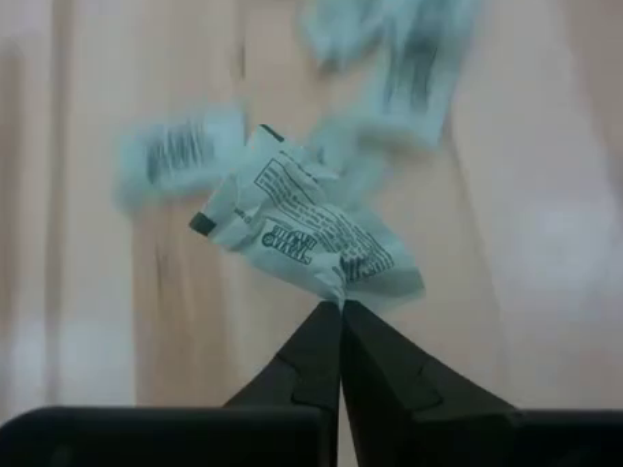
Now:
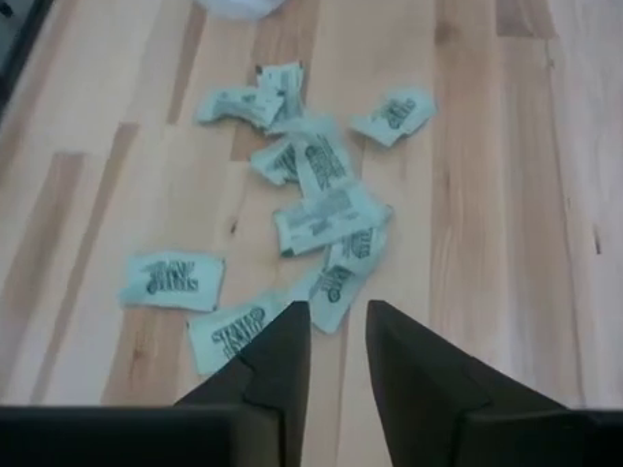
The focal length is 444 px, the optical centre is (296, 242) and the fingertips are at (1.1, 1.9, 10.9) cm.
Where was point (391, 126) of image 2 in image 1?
out of view
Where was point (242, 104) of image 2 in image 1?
out of view
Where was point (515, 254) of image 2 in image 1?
out of view
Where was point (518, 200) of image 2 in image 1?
out of view
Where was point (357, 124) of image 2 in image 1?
out of view
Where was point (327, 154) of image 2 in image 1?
out of view
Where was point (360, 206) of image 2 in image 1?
out of view
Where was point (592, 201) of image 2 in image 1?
out of view
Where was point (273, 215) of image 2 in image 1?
[296, 14]
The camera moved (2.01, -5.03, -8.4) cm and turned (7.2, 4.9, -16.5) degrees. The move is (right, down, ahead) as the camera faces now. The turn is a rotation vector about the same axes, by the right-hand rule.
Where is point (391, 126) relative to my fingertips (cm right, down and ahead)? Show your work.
In image 1: out of view, so can't triangulate
Depth ≈ 28.0 cm
Right of the camera = (x - centre x) · depth / focal length = (391 - 296) · 28.0 / 444 = 6.0 cm
Down from the camera = (y - centre y) · depth / focal length = (126 - 242) · 28.0 / 444 = -7.3 cm
From the fingertips = (right, down, depth) - fingertips = (6.0, -7.3, 28.0) - (1.1, 1.9, 10.9) = (4.9, -9.2, 17.1) cm
Between the fingers? no
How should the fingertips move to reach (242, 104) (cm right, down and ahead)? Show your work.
In image 1: out of view, so can't triangulate
Depth ≈ 30.4 cm
Right of the camera = (x - centre x) · depth / focal length = (242 - 296) · 30.4 / 444 = -3.7 cm
Down from the camera = (y - centre y) · depth / focal length = (104 - 242) · 30.4 / 444 = -9.4 cm
From the fingertips = (right, down, depth) - fingertips = (-3.7, -9.4, 30.4) - (1.1, 1.9, 10.9) = (-4.8, -11.3, 19.5) cm
Between the fingers? no
